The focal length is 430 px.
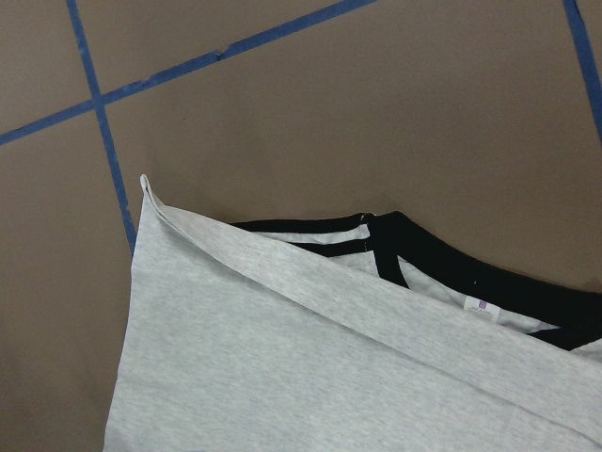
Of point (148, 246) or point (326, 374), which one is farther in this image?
point (148, 246)

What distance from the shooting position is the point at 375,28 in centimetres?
33.8

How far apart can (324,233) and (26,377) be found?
0.33m

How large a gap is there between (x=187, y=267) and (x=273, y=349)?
0.334ft

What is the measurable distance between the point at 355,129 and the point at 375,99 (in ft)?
0.09

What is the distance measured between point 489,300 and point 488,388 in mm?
63

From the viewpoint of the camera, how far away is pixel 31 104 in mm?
413

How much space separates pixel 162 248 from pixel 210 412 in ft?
0.49

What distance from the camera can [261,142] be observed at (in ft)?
1.19

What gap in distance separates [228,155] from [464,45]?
204mm

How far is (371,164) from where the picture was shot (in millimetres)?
344

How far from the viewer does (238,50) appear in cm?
36.4

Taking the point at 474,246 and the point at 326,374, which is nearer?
the point at 474,246

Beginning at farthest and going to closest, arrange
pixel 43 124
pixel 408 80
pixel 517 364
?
pixel 43 124, pixel 408 80, pixel 517 364

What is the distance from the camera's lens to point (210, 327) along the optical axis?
1.227 ft

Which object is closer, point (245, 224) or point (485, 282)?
point (485, 282)

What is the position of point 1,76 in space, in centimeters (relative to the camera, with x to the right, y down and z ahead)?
(-29.2, -14.3, 41.9)

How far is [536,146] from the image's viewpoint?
0.32 metres

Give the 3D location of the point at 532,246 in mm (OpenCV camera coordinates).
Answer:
(170, 16, 320)

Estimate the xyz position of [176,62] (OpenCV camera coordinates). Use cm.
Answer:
(-10.9, -14.0, 37.7)

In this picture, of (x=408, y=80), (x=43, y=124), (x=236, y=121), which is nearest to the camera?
(x=408, y=80)

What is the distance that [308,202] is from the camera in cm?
35.6

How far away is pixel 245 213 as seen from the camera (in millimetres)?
369
